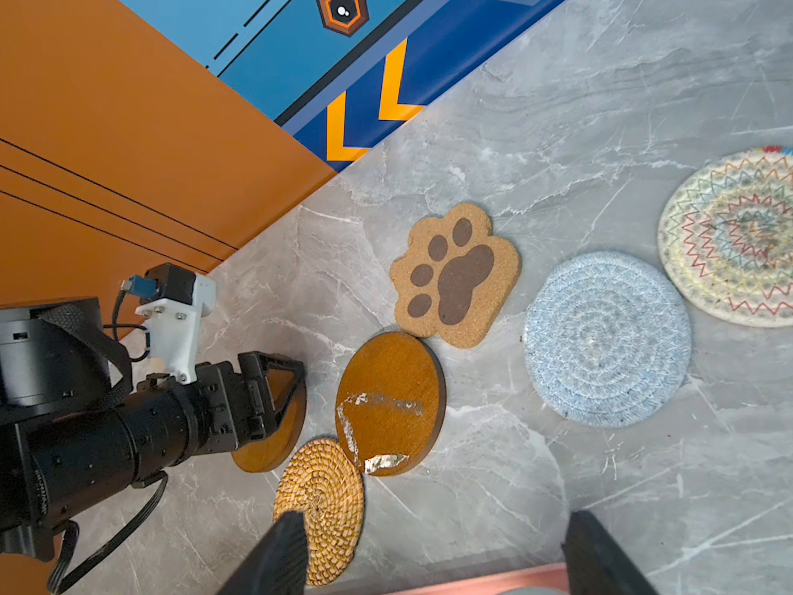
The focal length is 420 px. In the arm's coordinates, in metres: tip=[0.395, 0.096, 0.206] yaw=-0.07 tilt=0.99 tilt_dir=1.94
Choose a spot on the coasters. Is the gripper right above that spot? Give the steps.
Coasters: pixel (607, 341)
Spot straight below the gripper: (616, 498)
Error right in the image ≈ 0.010 m (measured in the arm's xy plane; from this camera angle, the point appears left of the landing spot)
Error up in the image ≈ 0.087 m
Image right, in the arm's axes = (cos(yaw), sin(yaw)) = (cos(-0.07), sin(-0.07)) = (0.998, -0.070)
Image up, in the arm's axes = (-sin(yaw), cos(yaw)) = (0.070, 0.998)
Move = error right × image right + error up × image up = 0.010 × (0.998, -0.070) + 0.087 × (0.070, 0.998) = (0.016, 0.086) m
Target = tip + move = (0.395, 0.096) + (0.016, 0.086) = (0.411, 0.182) m
Distance to move = √(0.016² + 0.086²) = 0.087 m
Lined up (within 0.02 m)? 0.087 ≥ 0.02, so no
